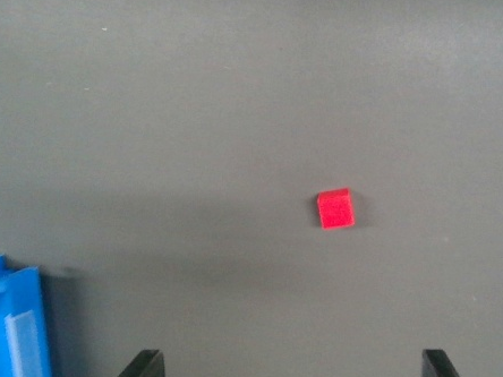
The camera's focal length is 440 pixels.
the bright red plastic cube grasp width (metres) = 0.04
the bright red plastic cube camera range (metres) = 0.50
